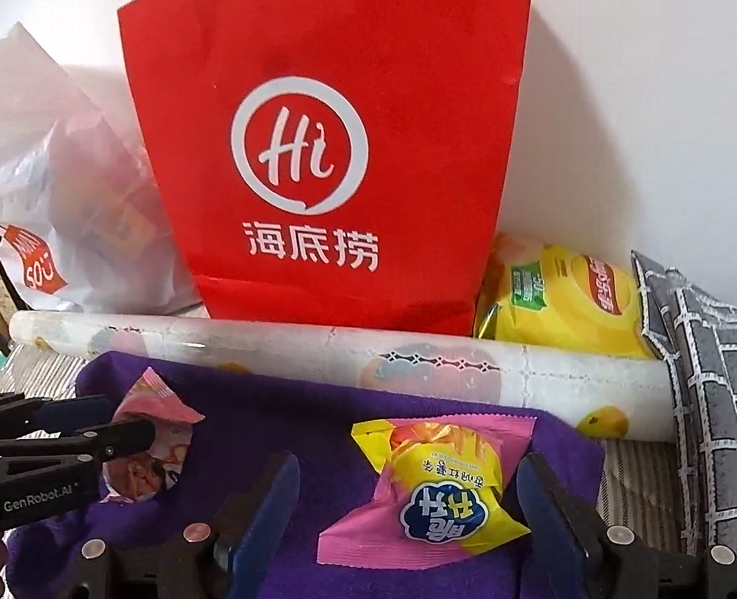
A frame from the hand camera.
Operator: Give the depth of the point at (516,274) relative to the camera. In meters, please. Return JSON.
Robot: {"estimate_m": 0.269}
Operator: Taking depth into account, what's the distance between the point at (666,91) and the point at (248,233)? In meters, please. Return JSON.
Robot: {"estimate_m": 0.324}
Operator: Estimate the camera's range to the point at (666,91). In meters, please. Return JSON.
Robot: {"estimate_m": 0.190}
Operator: Distance, the point at (516,274) to the point at (645,505)? In meters, please. Return JSON.
Robot: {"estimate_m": 0.193}
Operator: What depth would a depth sensor at the camera report for the point at (653,461)? In meters, please. Return JSON.
Robot: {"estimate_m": 0.198}
